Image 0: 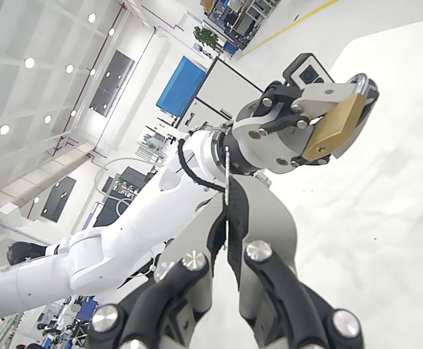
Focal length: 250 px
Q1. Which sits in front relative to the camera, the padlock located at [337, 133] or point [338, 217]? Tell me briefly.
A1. The padlock located at [337, 133] is closer to the camera.

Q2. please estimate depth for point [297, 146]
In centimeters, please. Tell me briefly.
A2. Around 21.5 cm.

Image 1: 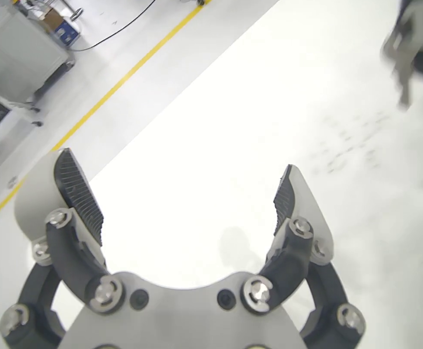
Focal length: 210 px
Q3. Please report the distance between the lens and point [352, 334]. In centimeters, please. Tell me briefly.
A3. The depth is 7.3 cm.

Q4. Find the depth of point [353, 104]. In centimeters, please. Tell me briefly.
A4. Roughly 29.9 cm.

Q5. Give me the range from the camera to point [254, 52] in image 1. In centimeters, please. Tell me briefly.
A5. I'd estimate 39.4 cm.

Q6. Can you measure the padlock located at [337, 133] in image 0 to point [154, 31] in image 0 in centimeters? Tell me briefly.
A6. My estimate is 698.1 cm.

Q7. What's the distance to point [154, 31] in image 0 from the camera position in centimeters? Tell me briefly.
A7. Roughly 608.3 cm.

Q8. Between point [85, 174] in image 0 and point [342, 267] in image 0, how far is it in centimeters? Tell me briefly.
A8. Approximately 651.1 cm.

